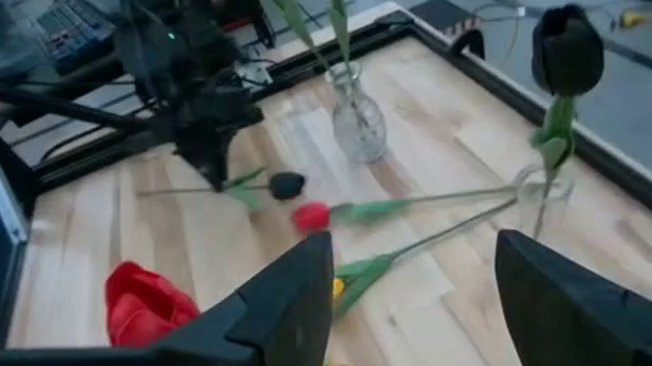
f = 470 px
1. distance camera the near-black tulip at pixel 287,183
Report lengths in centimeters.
~66.1 cm
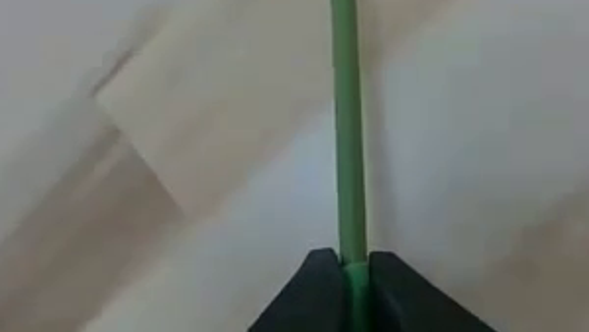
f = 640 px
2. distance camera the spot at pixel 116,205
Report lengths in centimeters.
~13.8 cm
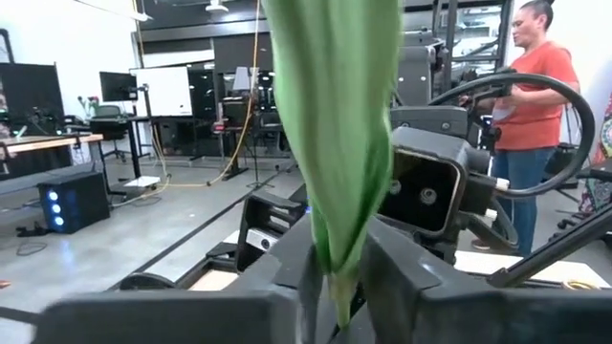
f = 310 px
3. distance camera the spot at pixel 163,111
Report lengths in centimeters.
~496.4 cm
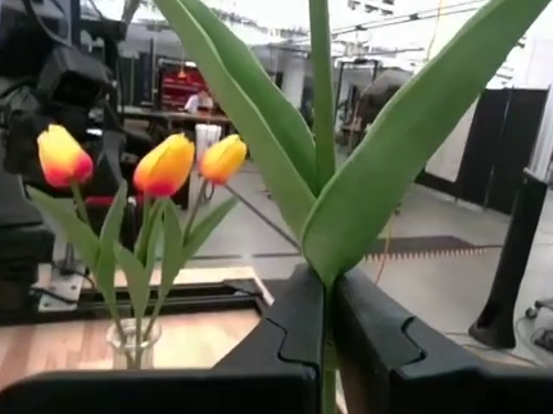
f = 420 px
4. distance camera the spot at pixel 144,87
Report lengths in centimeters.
~396.1 cm
